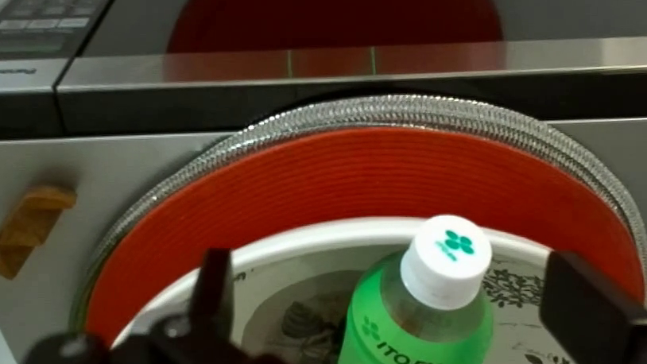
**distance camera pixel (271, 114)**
Around 12.2 in.

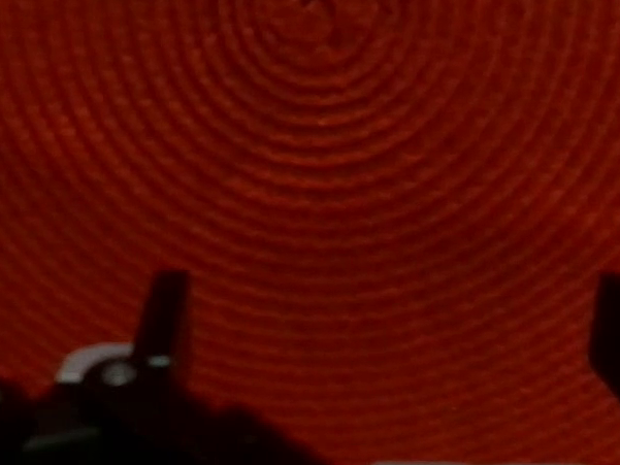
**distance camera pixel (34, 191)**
Around 7.0 in.

